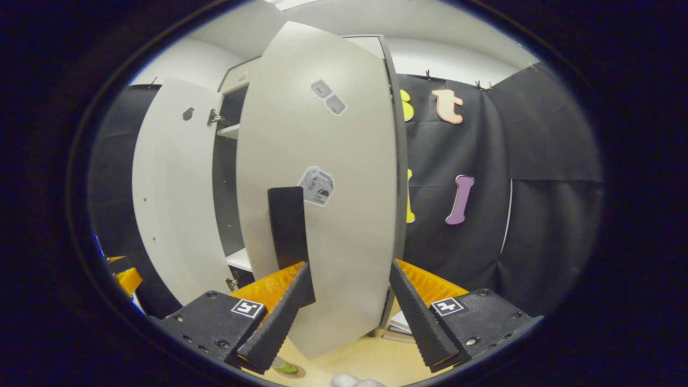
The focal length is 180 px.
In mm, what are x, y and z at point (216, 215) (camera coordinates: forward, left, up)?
(418, 394, -61)

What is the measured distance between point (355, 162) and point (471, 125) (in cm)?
90.3

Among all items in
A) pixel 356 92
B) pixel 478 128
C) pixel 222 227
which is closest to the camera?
pixel 356 92

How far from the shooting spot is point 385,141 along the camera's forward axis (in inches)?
11.21

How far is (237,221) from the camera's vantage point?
52.1 centimetres

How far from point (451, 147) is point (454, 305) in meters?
0.93

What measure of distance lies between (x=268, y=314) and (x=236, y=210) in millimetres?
563

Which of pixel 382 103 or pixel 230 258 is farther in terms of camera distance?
pixel 230 258

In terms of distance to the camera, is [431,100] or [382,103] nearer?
[382,103]

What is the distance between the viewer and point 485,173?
706 millimetres

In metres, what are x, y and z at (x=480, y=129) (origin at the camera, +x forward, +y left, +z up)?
(0.679, -0.779, 0.442)

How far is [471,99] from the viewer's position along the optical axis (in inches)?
26.06

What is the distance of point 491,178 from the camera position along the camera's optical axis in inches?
27.45

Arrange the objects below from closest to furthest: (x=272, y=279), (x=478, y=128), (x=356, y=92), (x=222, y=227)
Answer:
(x=272, y=279), (x=356, y=92), (x=222, y=227), (x=478, y=128)

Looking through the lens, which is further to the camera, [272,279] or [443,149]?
[443,149]

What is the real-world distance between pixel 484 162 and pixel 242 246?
4.077ft

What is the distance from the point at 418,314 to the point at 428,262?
94.9 centimetres

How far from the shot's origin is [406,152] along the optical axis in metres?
0.29

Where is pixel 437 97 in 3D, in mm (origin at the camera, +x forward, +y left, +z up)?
(725, -534, 661)

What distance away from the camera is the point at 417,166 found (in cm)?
80.9

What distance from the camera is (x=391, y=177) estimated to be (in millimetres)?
294

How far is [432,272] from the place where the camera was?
2.747 feet

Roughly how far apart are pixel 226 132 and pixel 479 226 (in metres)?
1.25
